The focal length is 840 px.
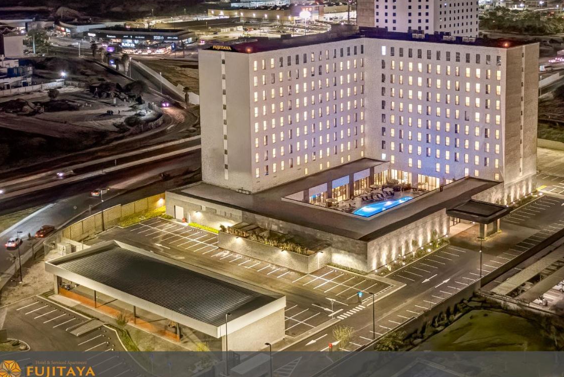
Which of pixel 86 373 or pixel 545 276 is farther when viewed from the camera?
pixel 545 276

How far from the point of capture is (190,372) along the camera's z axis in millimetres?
62520

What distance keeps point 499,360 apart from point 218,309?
22.1 m

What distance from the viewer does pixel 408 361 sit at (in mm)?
62959

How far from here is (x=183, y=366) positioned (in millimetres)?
63426

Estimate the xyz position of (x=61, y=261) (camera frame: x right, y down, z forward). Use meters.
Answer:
(-20.56, 6.77, 78.33)

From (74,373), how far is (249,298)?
15.1 meters

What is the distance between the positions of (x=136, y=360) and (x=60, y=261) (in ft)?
59.1

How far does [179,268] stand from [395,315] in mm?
19804

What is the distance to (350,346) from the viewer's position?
66.6 meters

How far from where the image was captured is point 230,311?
220ft

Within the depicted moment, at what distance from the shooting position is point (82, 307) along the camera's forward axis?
244 feet

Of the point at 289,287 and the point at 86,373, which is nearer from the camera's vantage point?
the point at 86,373

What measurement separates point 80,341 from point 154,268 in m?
10.8

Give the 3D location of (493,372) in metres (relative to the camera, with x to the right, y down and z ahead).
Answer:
(15.32, 13.32, 60.85)

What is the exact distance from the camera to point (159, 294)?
233 ft

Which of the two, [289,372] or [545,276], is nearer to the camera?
[289,372]

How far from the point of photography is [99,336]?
68.9m

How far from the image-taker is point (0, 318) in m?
72.5

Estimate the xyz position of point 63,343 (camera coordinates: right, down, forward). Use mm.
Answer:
(-17529, 12415, 67636)

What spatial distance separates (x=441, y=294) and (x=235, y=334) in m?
21.0
